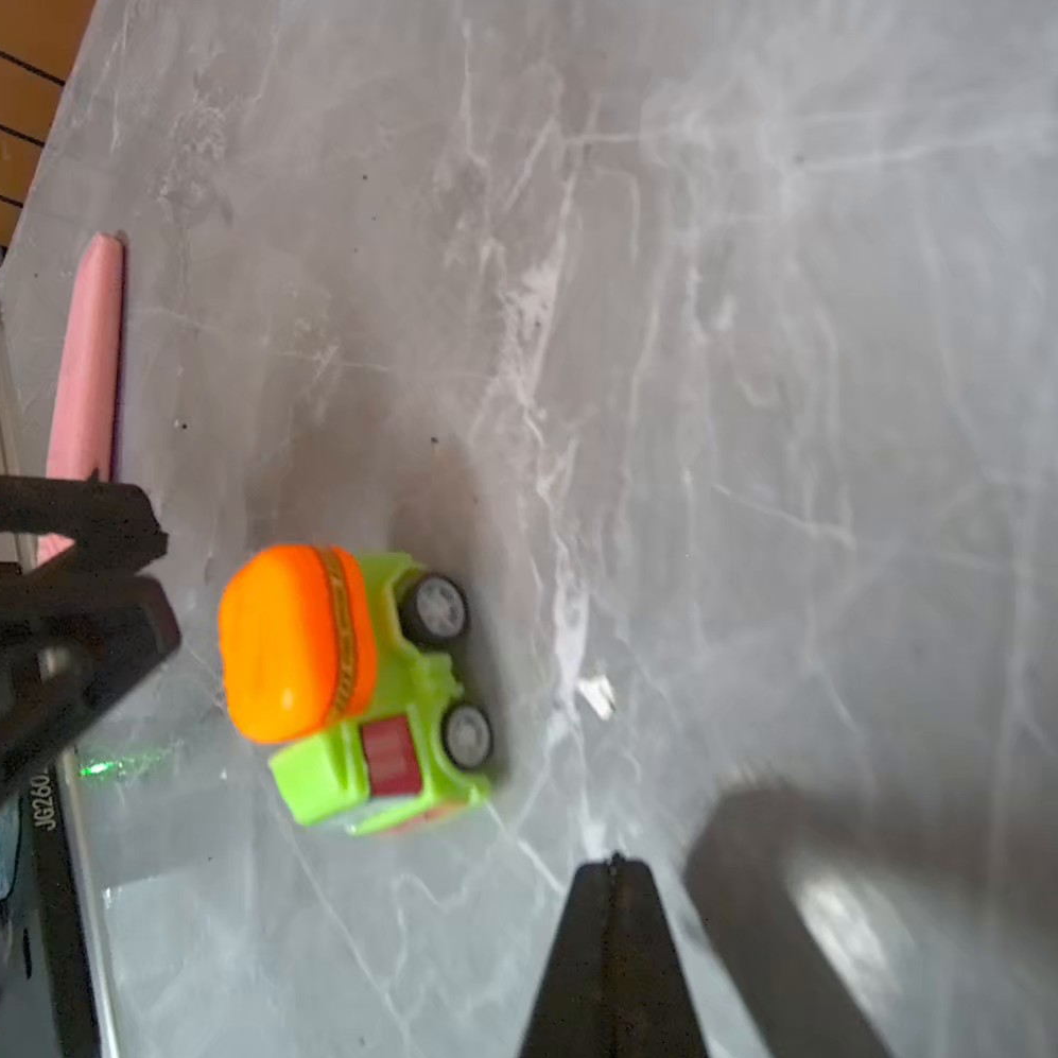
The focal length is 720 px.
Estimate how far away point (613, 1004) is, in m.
0.069
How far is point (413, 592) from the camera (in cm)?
13.2
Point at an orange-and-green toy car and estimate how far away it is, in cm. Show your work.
Position in the image: (333, 626)
Edges: (324, 548), (383, 830)
Span in the image = sqrt((383 - 324)^2 + (830 - 548)^2) = 288 px
Physical span: about 4.6 cm
Distance = focal length * physical span / span in the image = 720 * 4.6 / 288 = 11.5 cm
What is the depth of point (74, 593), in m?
0.114
